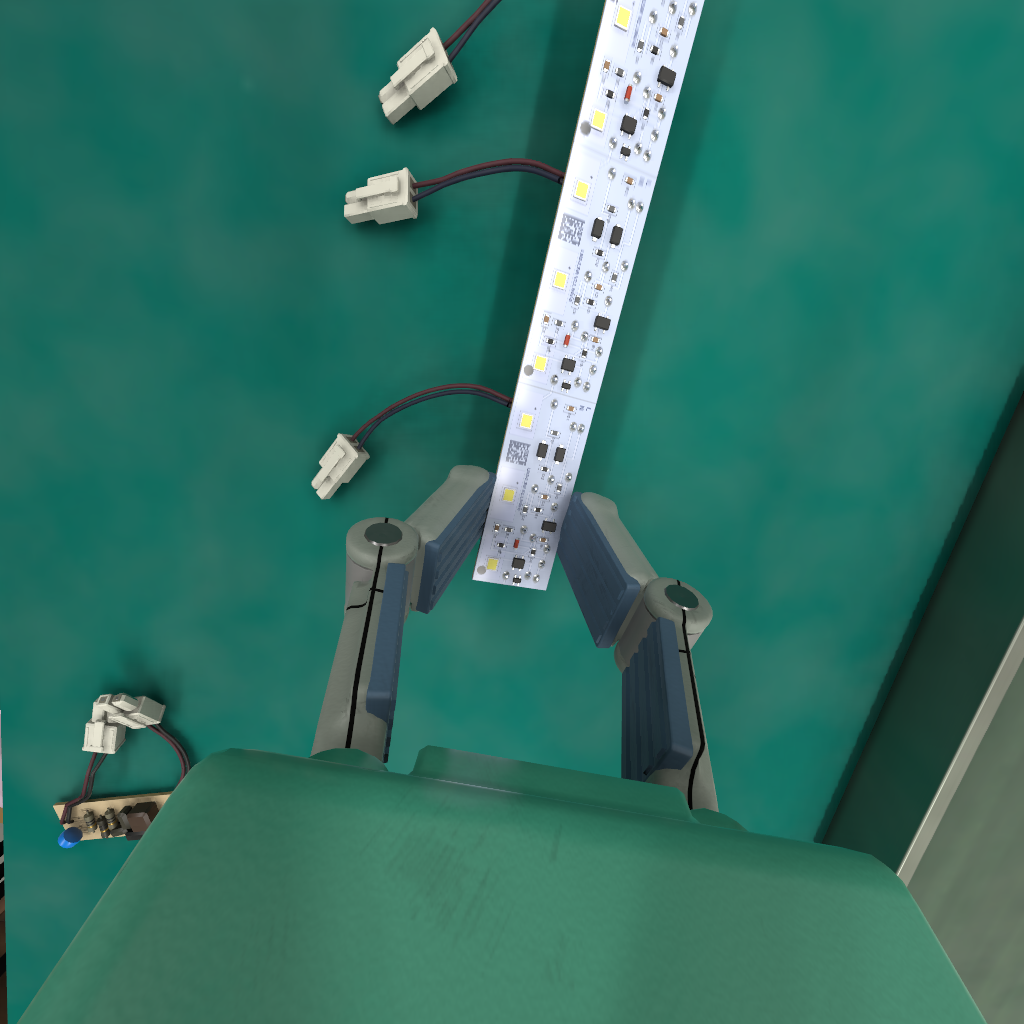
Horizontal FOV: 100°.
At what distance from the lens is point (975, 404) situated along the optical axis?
164 mm

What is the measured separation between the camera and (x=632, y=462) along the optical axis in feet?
0.536

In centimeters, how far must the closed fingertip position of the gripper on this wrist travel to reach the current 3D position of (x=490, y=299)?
8.4

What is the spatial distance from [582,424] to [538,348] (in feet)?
0.084

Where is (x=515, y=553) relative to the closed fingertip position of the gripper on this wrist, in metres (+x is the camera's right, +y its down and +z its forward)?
(-0.003, 0.008, 0.007)

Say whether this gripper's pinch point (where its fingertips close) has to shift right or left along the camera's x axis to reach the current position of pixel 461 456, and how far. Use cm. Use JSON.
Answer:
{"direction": "left", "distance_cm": 2.3}

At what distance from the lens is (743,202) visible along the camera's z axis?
0.479 feet

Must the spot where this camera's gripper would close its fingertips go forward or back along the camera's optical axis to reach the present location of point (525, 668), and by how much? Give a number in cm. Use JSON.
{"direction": "forward", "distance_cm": 5.3}

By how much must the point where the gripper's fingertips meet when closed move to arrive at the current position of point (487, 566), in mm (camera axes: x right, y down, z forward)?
(-12, 12, 6)

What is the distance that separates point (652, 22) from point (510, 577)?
15.2 centimetres

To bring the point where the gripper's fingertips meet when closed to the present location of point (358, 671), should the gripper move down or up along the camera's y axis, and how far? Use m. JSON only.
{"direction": "down", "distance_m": 0.019}

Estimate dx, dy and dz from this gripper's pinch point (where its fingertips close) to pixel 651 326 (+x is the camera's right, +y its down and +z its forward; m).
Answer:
(0.046, -0.072, 0.026)

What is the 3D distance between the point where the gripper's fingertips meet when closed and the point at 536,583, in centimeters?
2.2

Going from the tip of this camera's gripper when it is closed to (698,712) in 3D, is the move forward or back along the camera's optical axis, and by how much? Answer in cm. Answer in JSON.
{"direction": "back", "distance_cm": 5.5}

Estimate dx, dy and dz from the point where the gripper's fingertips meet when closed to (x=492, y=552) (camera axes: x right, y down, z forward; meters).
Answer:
(-0.010, 0.008, 0.006)

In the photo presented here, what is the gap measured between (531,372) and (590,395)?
0.019 meters

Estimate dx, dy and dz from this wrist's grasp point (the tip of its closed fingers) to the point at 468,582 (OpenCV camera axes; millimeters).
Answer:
(-22, 24, 44)

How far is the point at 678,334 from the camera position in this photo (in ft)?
0.506

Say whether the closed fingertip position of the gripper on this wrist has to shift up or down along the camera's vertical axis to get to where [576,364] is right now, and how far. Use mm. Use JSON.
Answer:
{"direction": "up", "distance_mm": 48}

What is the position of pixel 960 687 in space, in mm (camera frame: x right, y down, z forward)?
(174, 68, 164)
